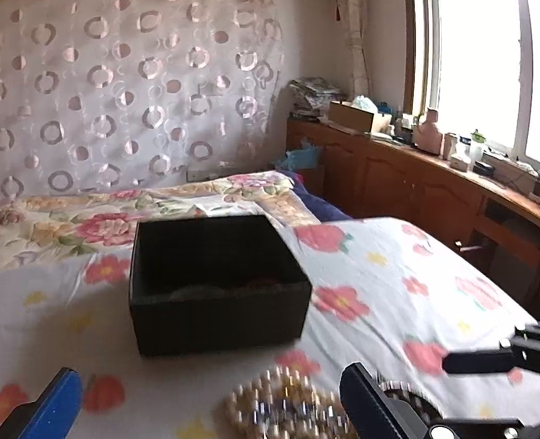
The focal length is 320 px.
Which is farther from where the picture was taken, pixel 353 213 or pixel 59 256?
pixel 353 213

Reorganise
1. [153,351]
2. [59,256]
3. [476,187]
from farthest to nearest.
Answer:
1. [476,187]
2. [59,256]
3. [153,351]

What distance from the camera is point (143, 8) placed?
156.3cm

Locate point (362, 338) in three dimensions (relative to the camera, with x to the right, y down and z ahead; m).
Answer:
(0.082, 0.098, 0.258)

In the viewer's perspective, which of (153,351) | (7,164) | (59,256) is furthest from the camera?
(7,164)

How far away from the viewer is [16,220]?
35.49 inches

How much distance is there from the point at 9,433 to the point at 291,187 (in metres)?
1.372

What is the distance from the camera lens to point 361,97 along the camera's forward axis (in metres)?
1.799

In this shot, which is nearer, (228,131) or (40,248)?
(40,248)

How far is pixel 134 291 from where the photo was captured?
20.3cm

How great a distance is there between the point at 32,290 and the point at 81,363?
0.424 ft

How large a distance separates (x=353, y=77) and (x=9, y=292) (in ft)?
7.406

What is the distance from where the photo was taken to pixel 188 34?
1759mm

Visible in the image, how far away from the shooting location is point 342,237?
43.5 cm

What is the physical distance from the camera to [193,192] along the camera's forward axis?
1318 millimetres

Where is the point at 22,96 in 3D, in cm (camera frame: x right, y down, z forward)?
(-137.0, -81.4, 139.4)

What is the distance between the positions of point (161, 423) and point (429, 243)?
0.438m

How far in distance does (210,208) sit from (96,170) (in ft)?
3.519

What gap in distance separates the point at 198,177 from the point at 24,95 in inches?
50.42

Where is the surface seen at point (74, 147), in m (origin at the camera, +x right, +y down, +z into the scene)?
(-1.149, -0.490, 1.679)

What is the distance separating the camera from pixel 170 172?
2.062 meters

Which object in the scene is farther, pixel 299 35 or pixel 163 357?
pixel 299 35

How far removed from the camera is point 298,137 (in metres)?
2.243
